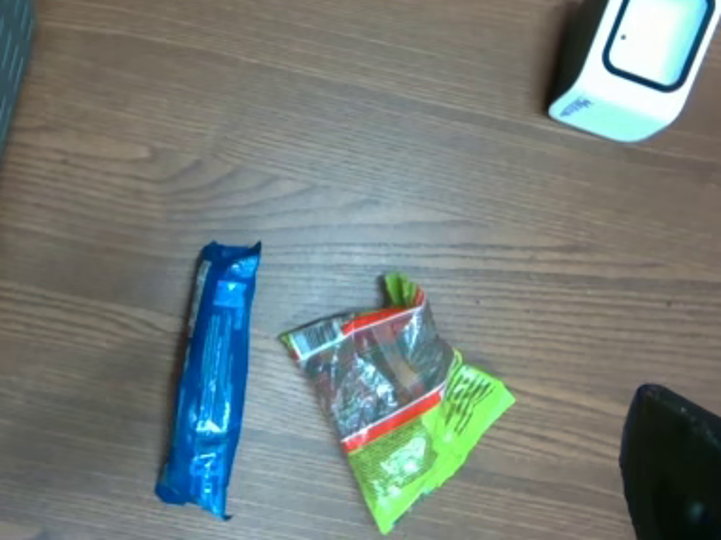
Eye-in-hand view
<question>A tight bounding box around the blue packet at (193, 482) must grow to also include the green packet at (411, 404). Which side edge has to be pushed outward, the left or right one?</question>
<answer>Right.</answer>
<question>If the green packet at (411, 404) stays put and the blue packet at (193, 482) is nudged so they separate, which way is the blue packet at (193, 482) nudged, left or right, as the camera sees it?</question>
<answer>Left.</answer>
